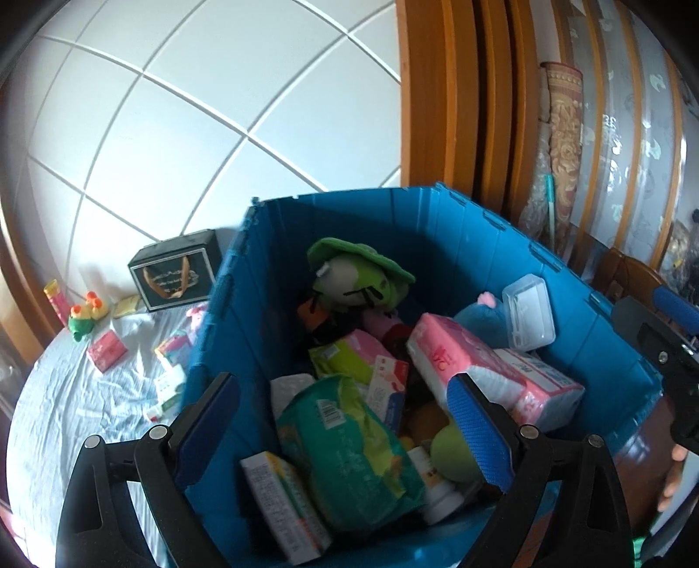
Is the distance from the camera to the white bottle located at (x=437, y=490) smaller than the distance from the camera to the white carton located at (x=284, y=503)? no
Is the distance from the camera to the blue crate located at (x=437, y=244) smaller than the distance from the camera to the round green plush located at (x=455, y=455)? no
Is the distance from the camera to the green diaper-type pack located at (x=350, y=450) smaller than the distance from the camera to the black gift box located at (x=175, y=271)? yes
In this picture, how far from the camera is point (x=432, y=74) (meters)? 0.496 meters
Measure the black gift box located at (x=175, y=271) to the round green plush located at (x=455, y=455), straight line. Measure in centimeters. 74.4 centimeters
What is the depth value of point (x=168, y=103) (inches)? 18.4 inches
